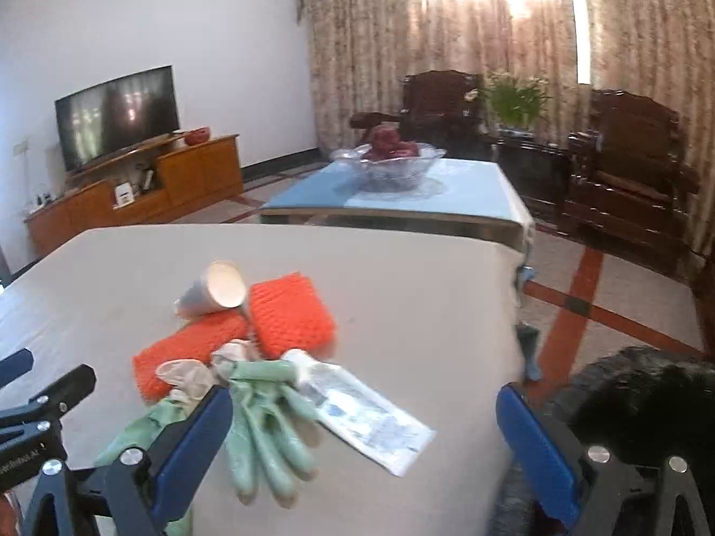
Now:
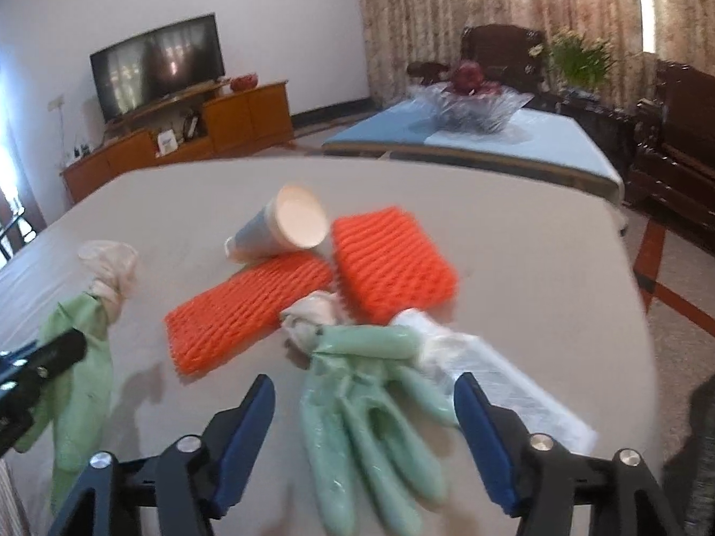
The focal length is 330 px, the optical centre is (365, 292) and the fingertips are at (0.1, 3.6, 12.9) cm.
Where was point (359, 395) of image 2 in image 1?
[256, 405]
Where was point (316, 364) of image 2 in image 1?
[231, 387]
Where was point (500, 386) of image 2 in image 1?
[356, 399]
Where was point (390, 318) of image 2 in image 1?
[280, 355]
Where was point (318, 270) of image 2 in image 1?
[238, 324]
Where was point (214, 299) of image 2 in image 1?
[166, 346]
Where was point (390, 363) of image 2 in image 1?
[278, 385]
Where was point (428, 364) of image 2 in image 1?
[304, 385]
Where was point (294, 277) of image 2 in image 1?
[222, 329]
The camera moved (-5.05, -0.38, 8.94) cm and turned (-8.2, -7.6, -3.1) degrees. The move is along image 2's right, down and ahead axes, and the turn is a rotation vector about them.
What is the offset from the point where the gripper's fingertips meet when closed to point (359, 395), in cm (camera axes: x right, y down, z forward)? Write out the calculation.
Same point in image 1: (256, 405)
Lens distortion: too large to triangulate
Depth by eye ≈ 15.3 cm
Right of the camera ≈ -0.3 cm
Down from the camera ≈ 5.0 cm
From the fingertips = (right, down, depth) − fingertips = (-0.3, 5.0, 15.3) − (0.1, 3.6, 12.9) = (-0.4, 1.4, 2.4) cm
Between the fingers? no
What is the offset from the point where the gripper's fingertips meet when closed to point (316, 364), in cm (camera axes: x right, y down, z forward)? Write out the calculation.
Same point in image 1: (231, 387)
Lens distortion: too large to triangulate
Depth by eye ≈ 17.1 cm
Right of the camera ≈ -2.6 cm
Down from the camera ≈ 3.9 cm
From the fingertips = (right, down, depth) − fingertips = (-2.6, 3.9, 17.1) − (0.1, 3.6, 12.9) = (-2.7, 0.3, 4.2) cm
Between the fingers? no
